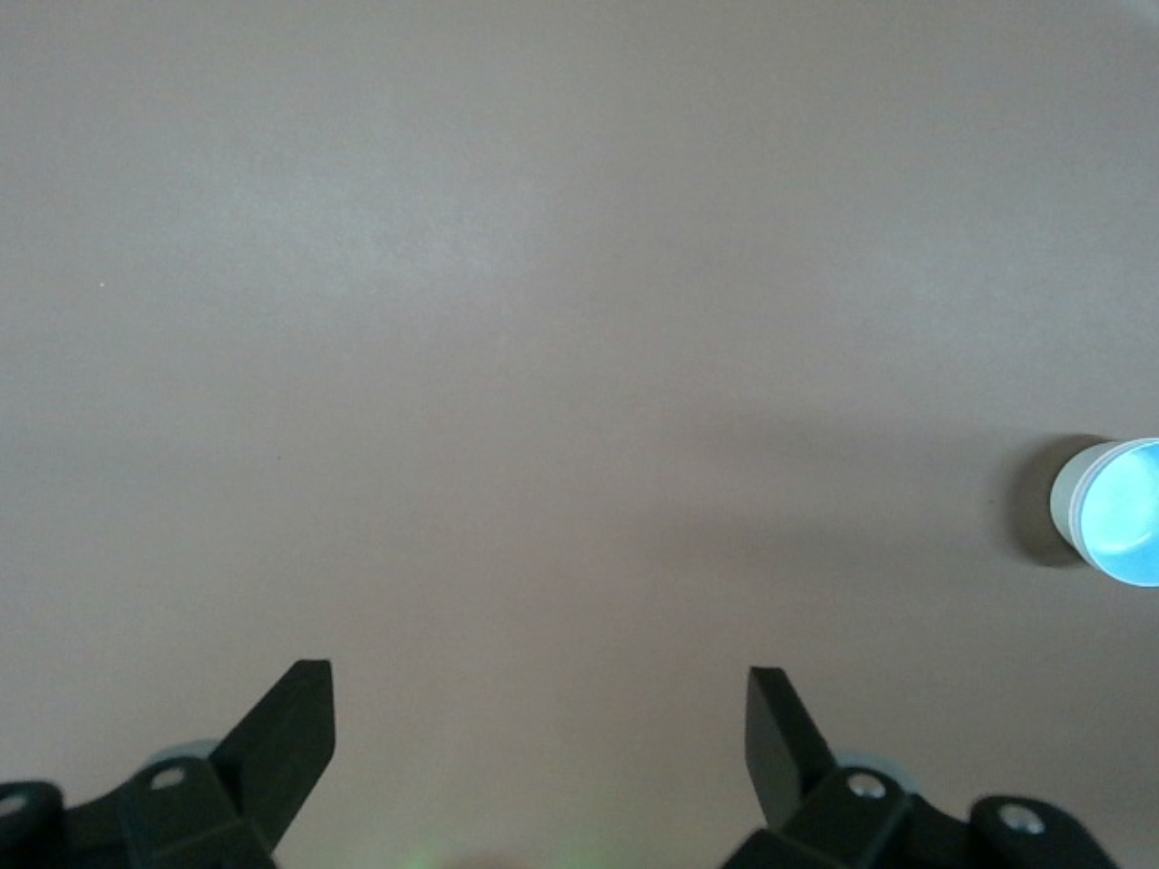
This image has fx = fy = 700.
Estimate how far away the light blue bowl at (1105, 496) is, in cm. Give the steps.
Real size: about 10.5 cm
Edges: (1104, 444), (1104, 572)
Size in pixels = 572 - 444 = 128 px
Distance from the camera = focal length * real size / size in pixels = 700 * 10.5 / 128 = 57.4 cm
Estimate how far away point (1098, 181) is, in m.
0.57
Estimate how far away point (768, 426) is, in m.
0.60
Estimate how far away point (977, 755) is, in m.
0.64
